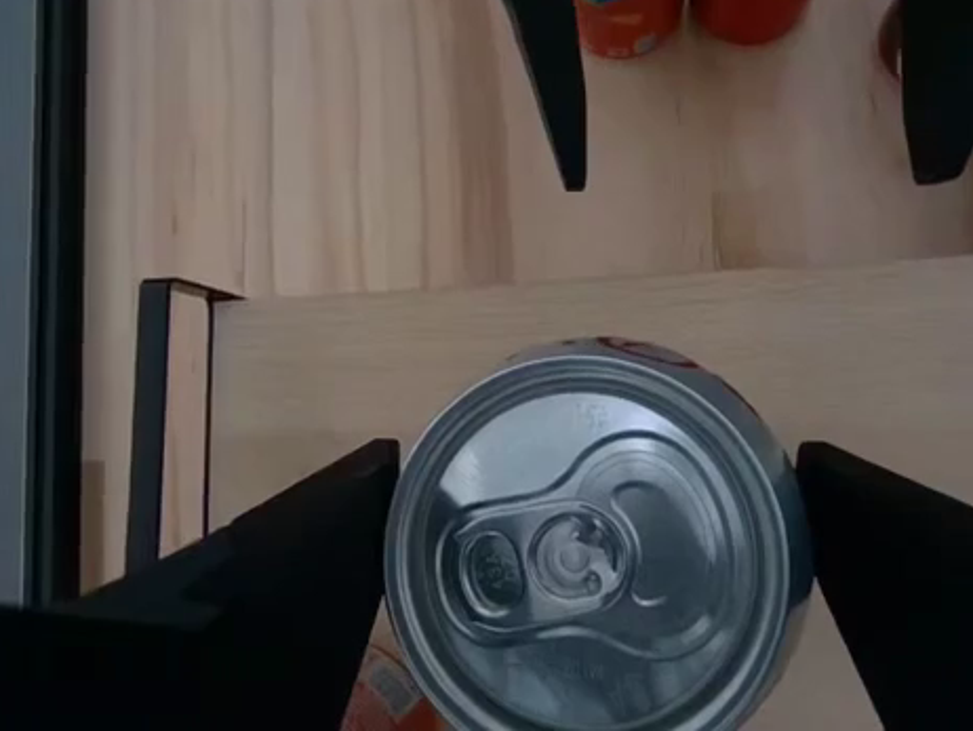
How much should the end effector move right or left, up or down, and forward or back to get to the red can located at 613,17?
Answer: 24 mm right, 98 mm up and 273 mm forward from the fingertips.
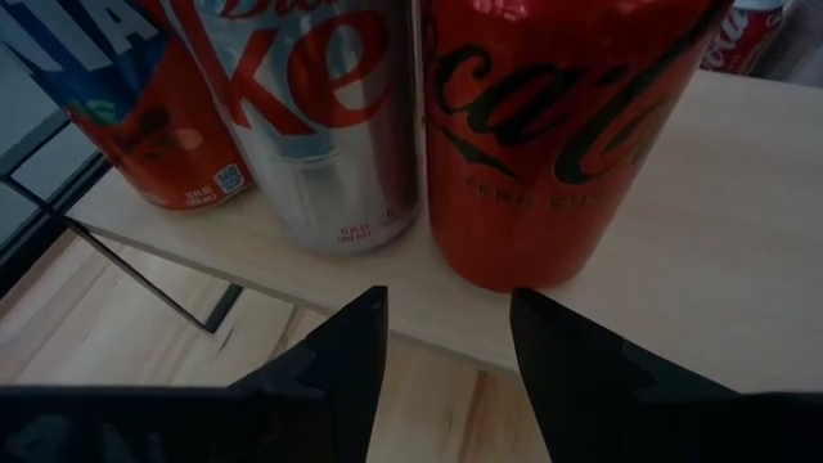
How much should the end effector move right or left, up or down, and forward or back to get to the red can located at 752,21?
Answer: 239 mm right, 100 mm up and 245 mm forward from the fingertips.
